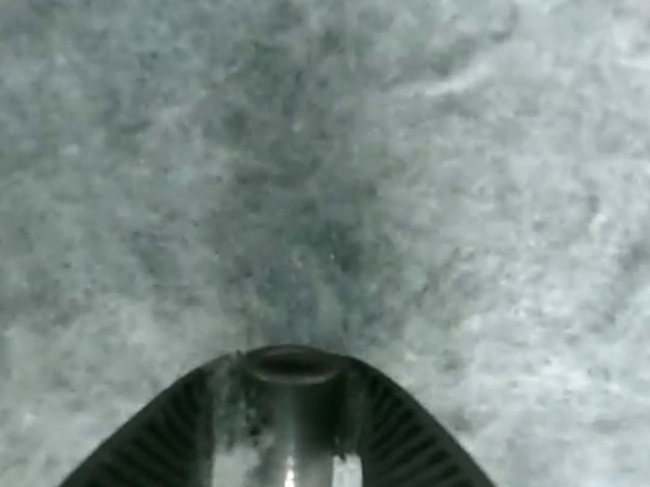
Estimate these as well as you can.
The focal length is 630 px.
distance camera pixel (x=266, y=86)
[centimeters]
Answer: 13.0 centimeters
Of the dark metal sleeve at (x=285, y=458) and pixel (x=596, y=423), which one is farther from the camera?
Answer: pixel (x=596, y=423)
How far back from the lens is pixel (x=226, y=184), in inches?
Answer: 5.2 inches
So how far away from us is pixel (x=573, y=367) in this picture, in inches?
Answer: 5.3 inches
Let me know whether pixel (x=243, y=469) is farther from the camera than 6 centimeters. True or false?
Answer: true
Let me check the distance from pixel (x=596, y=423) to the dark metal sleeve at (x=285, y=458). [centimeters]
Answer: 6.9 centimeters
